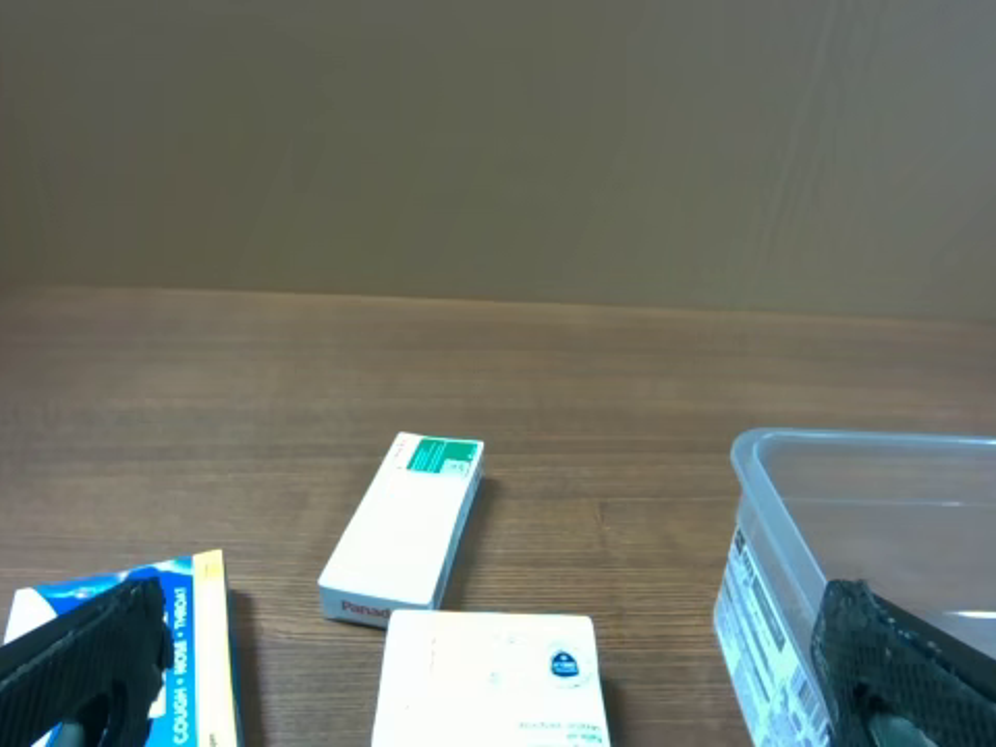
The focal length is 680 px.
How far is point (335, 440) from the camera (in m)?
0.420
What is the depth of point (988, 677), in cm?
6.6
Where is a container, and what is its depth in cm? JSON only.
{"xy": [994, 530], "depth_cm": 29.7}
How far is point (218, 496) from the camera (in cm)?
37.0
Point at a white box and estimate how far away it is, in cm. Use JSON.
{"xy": [391, 563], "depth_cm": 30.0}
